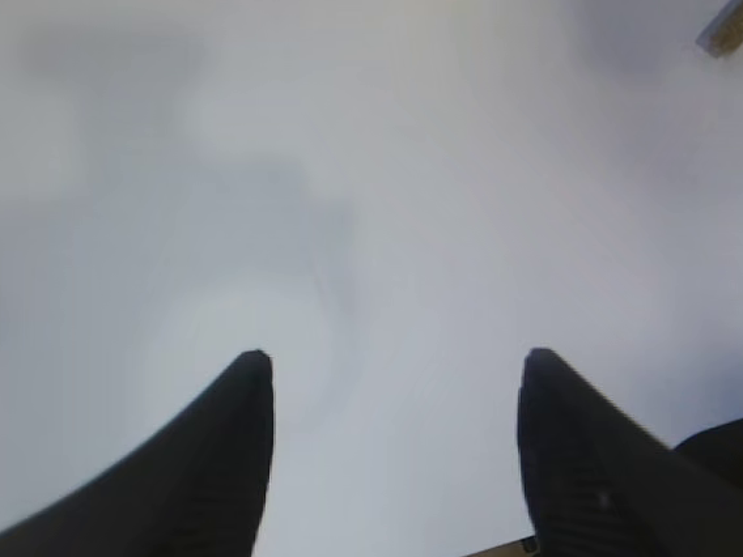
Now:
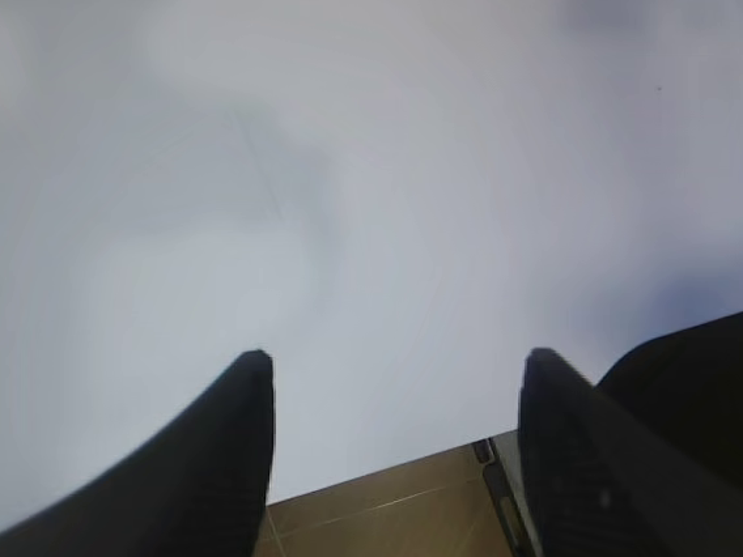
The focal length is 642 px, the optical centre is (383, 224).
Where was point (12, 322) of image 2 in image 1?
[68, 410]
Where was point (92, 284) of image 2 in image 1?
[144, 373]
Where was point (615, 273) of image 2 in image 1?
[658, 365]
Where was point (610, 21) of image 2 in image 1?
[639, 119]
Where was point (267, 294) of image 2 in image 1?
[311, 384]
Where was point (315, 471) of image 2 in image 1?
out of view
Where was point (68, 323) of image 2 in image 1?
[120, 411]
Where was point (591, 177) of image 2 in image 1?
[629, 268]
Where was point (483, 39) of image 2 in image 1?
[517, 138]
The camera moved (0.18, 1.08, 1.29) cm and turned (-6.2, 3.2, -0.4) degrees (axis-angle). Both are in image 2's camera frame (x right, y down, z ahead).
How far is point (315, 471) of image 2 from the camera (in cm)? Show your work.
Match in image 1: out of view, so can't triangulate
Depth ~ 34.6 cm
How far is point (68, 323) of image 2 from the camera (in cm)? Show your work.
Match in image 1: (120, 411)
Lens distortion: small
Without the rotation = (120, 411) rotated by (6.2, -3.2, 0.4) degrees = (83, 339)
Shift in y = 339 - 323 = 16 px
Pixels from centre = 339 - 224 = 115 px
Depth = (focal length * move down - pixels from centre * move ahead) / shift = (642 * 1.08 - 115 * 1.29) / 16 = (693.36 - 148.35) / 16 = 545.01 / 16 = 34.1 cm
